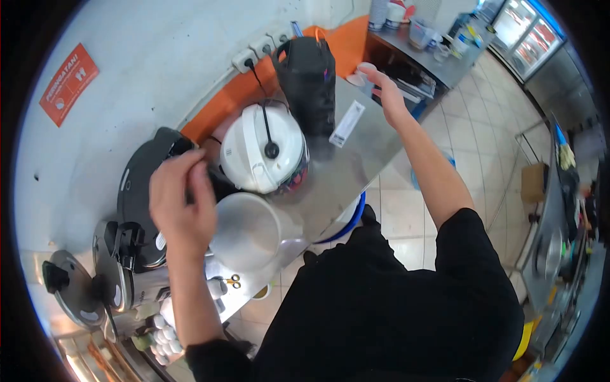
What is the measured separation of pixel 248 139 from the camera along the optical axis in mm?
476

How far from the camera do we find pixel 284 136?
0.499 m

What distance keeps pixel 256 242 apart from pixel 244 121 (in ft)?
1.172

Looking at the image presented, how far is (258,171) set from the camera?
0.479 m

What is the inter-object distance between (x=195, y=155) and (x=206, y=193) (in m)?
0.046

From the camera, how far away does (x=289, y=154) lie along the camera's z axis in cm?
51.0

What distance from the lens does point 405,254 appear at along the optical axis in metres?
1.480

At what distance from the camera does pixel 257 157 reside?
0.475m

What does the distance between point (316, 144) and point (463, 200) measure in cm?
68.8

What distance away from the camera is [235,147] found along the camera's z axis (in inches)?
20.11

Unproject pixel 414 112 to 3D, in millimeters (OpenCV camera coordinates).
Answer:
(761, -658, 1258)

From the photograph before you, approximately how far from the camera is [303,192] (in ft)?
3.030

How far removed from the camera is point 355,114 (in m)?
0.732

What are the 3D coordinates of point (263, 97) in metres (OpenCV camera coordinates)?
(-0.238, -0.464, 0.788)

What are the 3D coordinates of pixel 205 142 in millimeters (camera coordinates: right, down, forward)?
(-504, -258, 772)
